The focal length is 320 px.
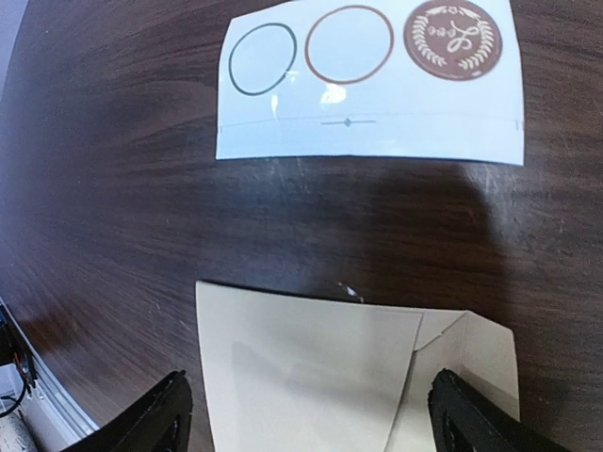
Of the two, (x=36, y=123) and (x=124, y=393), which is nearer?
(x=124, y=393)

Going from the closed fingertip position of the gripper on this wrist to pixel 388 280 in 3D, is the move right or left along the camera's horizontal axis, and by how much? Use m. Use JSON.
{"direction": "right", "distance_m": 0.025}

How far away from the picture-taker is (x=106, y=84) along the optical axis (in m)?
0.171

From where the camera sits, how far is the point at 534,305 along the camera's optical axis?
7.9cm

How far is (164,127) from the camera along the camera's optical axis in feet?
0.471

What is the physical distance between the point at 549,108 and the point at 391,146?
0.054 m

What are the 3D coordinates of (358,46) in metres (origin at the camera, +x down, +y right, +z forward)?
(-0.061, 0.018, 0.097)

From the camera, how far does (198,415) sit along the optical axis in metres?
0.146

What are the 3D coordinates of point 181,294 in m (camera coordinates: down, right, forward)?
(0.034, -0.060, 0.143)

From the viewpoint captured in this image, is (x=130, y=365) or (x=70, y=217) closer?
(x=130, y=365)

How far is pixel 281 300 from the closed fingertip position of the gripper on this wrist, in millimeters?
38

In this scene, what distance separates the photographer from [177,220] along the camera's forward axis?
0.462 ft

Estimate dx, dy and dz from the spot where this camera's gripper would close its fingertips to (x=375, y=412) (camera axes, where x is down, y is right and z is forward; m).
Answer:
(0.016, 0.024, 0.011)

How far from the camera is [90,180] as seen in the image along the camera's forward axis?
180 millimetres

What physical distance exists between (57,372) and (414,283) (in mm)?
383

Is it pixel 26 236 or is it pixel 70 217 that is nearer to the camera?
pixel 70 217

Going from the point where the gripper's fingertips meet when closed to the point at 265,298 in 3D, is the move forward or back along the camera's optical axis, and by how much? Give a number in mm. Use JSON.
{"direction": "forward", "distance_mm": 28}

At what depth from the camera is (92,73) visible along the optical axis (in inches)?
7.16

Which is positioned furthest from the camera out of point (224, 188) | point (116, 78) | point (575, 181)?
point (116, 78)

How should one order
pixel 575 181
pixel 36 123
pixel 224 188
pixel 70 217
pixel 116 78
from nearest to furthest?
pixel 575 181
pixel 224 188
pixel 116 78
pixel 70 217
pixel 36 123

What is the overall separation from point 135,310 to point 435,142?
17.3 centimetres

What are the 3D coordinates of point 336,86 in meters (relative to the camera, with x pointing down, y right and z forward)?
(-0.047, 0.010, 0.102)

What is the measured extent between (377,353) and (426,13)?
0.385ft

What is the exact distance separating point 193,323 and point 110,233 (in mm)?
83

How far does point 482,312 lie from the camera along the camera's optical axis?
8.7 cm

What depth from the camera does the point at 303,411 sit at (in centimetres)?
11.6

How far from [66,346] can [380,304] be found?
0.294 m
